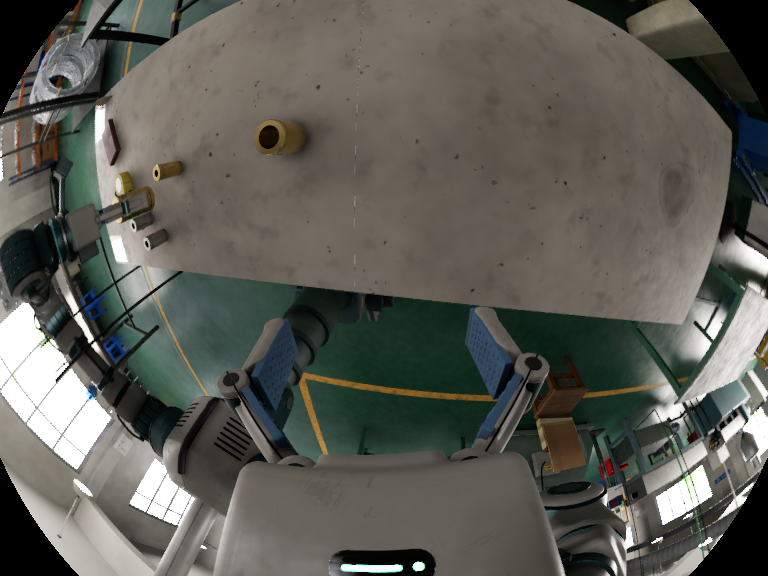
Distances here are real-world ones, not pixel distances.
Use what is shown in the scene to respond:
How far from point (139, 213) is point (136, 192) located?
0.035 m

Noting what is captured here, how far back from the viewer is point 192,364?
2.273 metres

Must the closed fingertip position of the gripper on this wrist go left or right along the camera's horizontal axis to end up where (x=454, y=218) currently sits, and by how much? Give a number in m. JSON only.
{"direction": "right", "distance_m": 0.114}

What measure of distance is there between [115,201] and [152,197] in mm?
69

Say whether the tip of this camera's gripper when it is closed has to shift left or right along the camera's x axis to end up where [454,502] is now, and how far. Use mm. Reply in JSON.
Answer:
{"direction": "right", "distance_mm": 16}

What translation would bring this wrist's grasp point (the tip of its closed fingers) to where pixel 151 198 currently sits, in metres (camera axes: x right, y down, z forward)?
(-0.374, -0.168, 0.133)

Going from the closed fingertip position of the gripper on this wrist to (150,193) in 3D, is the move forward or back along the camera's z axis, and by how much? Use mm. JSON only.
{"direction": "forward", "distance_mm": 129}

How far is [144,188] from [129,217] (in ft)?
0.182

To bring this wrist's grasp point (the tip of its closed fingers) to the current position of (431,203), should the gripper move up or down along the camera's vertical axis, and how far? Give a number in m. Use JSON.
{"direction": "up", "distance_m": 0.156}

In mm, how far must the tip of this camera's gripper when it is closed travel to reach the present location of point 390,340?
1474

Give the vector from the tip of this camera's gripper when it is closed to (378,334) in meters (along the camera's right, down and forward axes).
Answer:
(-0.032, 0.267, 1.430)

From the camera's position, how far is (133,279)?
1.792 metres

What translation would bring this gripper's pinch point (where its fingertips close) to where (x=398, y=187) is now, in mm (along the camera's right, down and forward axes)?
(24, -179, 236)

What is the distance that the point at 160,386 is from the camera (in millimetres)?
3099

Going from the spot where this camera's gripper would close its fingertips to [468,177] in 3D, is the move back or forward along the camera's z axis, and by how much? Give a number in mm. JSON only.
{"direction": "forward", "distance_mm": 211}

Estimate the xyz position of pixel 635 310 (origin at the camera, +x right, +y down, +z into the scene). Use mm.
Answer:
(608, 54, 393)

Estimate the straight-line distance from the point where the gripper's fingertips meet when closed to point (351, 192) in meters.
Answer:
0.310

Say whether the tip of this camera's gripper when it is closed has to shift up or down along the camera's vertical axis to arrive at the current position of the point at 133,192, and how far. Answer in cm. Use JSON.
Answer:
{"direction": "up", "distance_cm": 17.2}

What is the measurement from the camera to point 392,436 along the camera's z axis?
222.0 centimetres

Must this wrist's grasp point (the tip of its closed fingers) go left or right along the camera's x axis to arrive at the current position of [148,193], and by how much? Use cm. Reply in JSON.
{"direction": "left", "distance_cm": 37.6}
